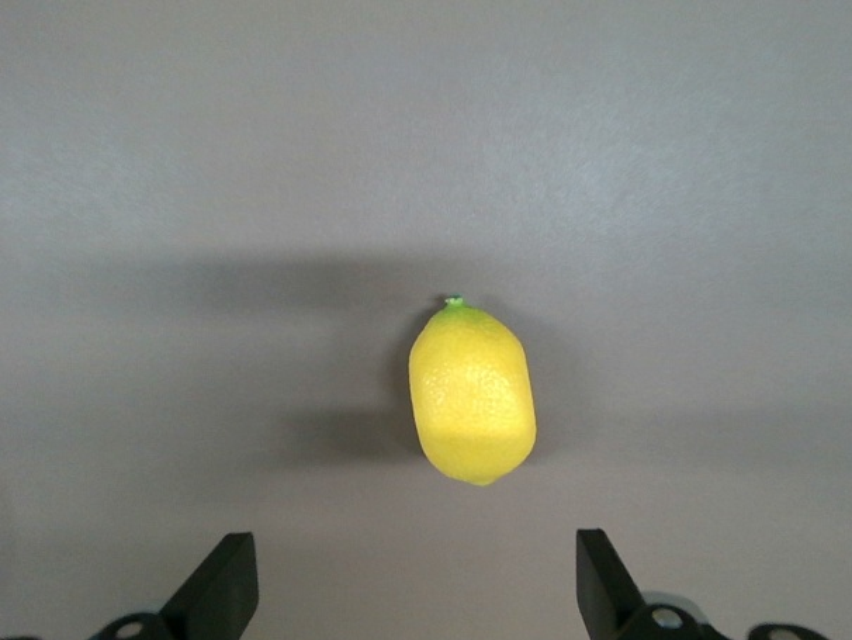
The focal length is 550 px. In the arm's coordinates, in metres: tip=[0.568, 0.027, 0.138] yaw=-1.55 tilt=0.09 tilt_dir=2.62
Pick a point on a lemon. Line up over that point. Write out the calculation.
Lemon: pixel (470, 386)
Going straight down, the gripper lands at: (435, 437)
Offset right in the image ~ 0.017 m
Offset up in the image ~ 0.025 m
Image right, in the arm's axes = (cos(yaw), sin(yaw)) = (cos(-1.55), sin(-1.55)) = (0.021, -1.000)
Image up, in the arm's axes = (-sin(yaw), cos(yaw)) = (1.000, 0.021)
Move = offset right * image right + offset up * image up = 0.017 * (0.021, -1.000) + 0.025 * (1.000, 0.021) = (0.025, -0.016) m
Target = tip + move = (0.568, 0.027) + (0.025, -0.016) = (0.593, 0.011) m
Length of the move = sqrt(0.025**2 + (-0.016)**2) = 0.030 m
Already lined up (within 0.02 m)? 0.030 >= 0.02, so no
